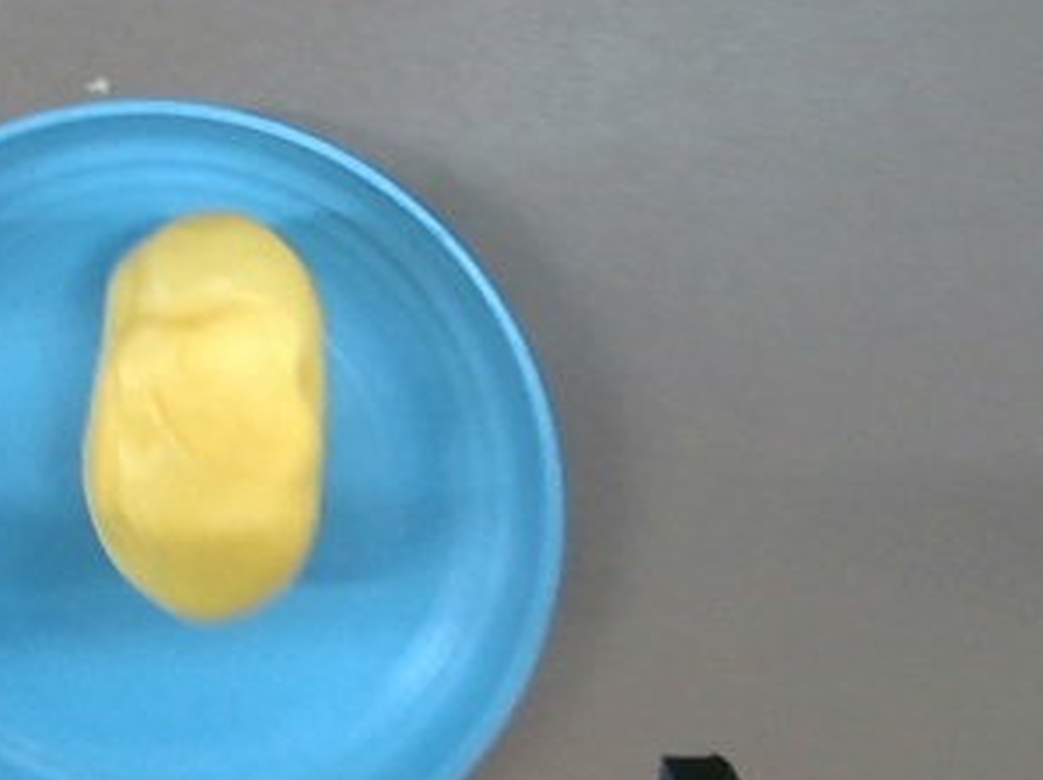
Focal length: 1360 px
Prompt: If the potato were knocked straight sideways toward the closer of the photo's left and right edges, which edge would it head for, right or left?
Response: left

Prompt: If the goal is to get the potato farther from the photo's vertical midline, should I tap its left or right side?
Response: right

